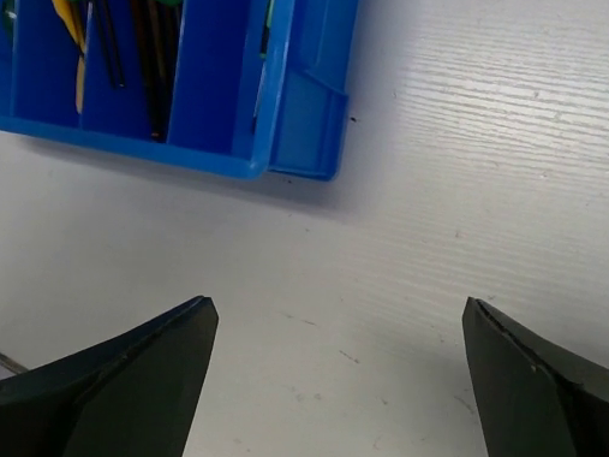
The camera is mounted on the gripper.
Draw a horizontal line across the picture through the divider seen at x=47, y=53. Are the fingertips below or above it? below
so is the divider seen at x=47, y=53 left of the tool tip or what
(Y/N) Y
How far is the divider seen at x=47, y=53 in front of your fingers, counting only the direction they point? 27.1 cm
